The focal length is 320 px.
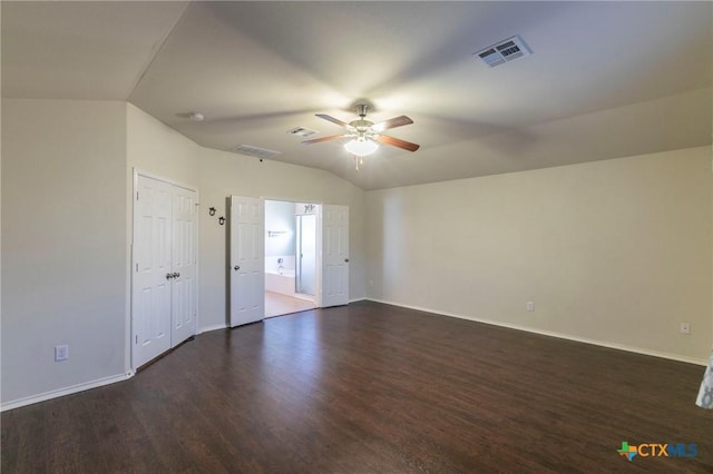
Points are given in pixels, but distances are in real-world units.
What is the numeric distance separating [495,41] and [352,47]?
0.98 meters

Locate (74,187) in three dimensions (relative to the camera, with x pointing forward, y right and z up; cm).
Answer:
(303, -265, 47)

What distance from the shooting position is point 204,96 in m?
3.11

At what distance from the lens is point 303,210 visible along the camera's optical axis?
802 centimetres

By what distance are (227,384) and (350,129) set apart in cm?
286

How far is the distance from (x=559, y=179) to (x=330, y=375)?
418cm

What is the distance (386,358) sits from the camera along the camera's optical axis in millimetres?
3891

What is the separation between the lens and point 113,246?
3215 mm

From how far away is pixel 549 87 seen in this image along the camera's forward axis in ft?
9.42

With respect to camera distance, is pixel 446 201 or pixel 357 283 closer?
pixel 446 201

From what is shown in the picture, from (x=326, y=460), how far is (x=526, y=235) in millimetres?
4359

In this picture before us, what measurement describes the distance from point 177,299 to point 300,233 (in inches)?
163

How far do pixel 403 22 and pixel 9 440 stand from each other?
3950mm

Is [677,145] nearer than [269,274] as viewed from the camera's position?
Yes

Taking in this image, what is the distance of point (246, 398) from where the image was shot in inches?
115

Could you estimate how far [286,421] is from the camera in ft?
8.42

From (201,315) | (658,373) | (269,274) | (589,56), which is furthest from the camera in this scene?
(269,274)

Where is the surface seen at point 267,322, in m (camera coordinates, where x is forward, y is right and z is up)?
(5.53, -1.52, -1.46)

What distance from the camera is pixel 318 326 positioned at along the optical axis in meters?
5.25

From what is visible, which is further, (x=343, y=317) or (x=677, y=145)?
(x=343, y=317)

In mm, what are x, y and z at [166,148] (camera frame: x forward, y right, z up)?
(3969, -2334, 1088)

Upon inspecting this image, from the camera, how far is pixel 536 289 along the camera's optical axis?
195 inches

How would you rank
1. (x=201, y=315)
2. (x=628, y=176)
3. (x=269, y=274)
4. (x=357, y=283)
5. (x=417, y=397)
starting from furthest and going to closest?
1. (x=269, y=274)
2. (x=357, y=283)
3. (x=201, y=315)
4. (x=628, y=176)
5. (x=417, y=397)
